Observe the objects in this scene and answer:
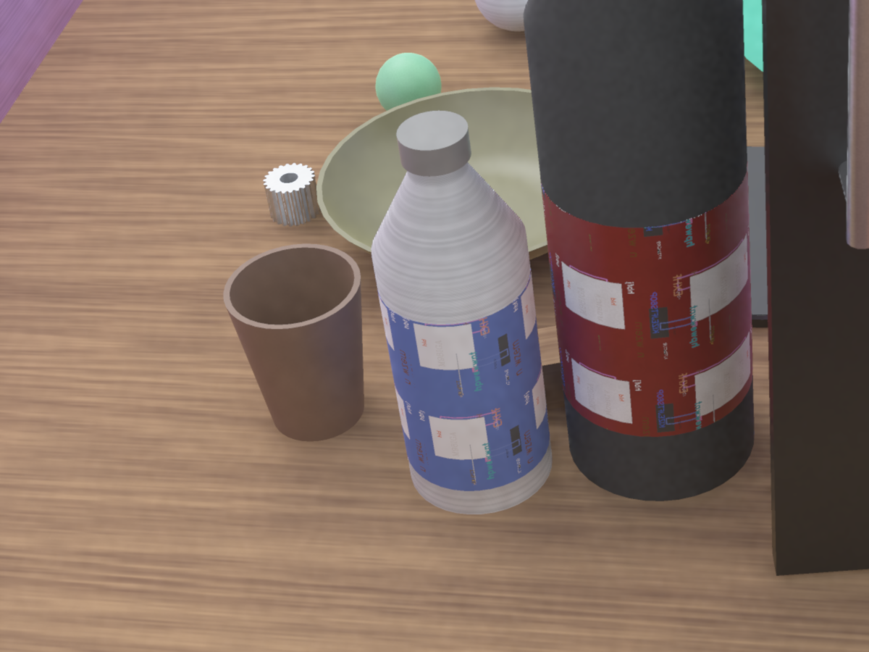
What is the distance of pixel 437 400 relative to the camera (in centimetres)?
84.2

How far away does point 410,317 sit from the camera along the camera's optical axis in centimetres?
81.7

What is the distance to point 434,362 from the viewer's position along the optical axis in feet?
2.715

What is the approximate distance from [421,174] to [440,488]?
0.165 meters

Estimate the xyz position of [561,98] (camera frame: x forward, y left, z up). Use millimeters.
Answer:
(756, -50, 90)

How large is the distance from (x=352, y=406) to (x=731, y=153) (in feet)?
0.819

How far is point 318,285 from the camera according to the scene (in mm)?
938

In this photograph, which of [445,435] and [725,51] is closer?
[725,51]

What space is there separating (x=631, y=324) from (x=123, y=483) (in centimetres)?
27.5

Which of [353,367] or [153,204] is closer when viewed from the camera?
[353,367]

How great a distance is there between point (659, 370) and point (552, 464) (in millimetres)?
99

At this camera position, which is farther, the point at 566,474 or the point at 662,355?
the point at 566,474

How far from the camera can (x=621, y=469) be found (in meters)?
0.868

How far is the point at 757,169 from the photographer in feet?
3.464

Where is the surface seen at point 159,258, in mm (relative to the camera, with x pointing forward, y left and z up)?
(1074, 155, 38)

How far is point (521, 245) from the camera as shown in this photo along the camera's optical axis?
2.675ft

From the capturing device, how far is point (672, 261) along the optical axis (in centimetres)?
78.9
